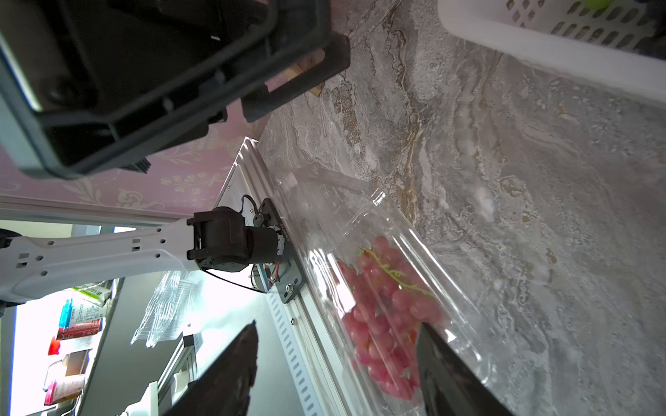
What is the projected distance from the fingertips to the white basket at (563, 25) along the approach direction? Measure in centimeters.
18.9 cm
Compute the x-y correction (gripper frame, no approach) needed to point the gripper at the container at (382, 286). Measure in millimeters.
50 mm to the right, then 94 mm down
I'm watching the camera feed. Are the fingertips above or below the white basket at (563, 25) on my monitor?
below
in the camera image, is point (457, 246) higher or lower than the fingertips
higher
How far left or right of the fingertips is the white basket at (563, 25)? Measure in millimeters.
201 mm to the right
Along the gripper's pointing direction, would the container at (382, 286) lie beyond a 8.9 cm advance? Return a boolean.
true
